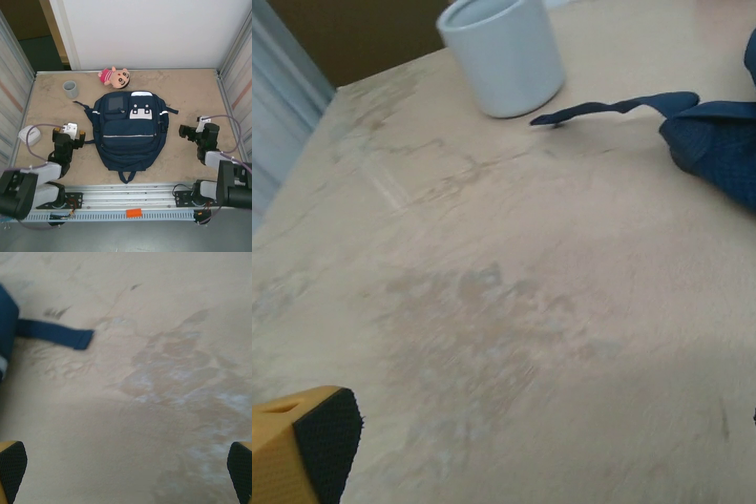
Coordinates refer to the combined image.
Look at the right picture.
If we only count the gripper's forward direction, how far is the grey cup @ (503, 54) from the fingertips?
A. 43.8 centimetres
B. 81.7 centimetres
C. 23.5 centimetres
C
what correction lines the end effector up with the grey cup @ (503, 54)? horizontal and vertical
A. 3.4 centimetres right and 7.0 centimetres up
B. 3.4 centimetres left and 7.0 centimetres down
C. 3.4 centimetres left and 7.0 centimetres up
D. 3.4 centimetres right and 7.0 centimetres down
C
